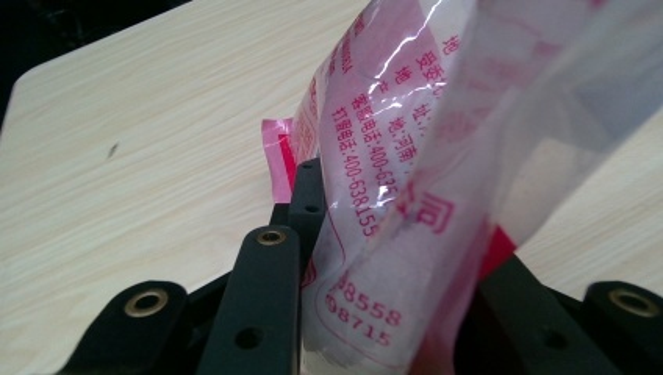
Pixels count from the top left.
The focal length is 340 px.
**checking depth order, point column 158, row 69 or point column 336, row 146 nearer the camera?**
point column 336, row 146

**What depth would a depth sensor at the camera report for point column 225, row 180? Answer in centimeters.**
23.3

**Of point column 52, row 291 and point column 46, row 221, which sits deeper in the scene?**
point column 46, row 221

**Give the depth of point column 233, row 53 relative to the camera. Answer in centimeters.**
32.4

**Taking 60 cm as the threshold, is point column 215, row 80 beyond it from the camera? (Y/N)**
N.

